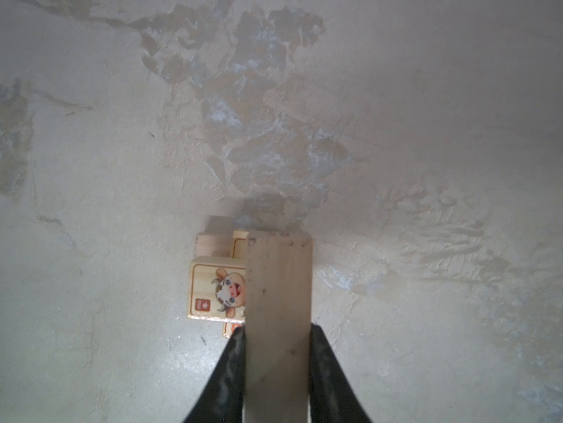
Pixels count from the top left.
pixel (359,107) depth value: 0.163 metres
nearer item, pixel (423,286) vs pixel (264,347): pixel (264,347)
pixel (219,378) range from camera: 0.068 metres
